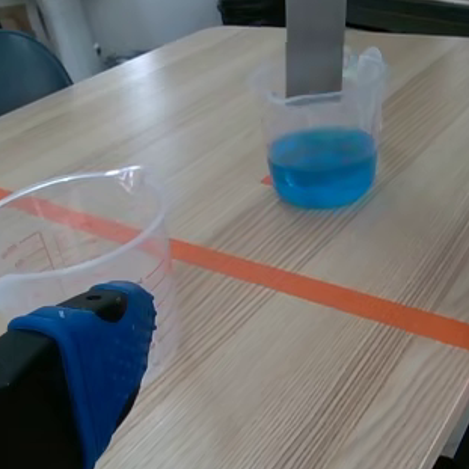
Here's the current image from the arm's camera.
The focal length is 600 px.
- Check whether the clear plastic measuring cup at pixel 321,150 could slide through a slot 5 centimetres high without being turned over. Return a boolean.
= false
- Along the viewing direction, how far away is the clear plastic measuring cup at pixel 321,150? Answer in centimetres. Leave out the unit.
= 38.7
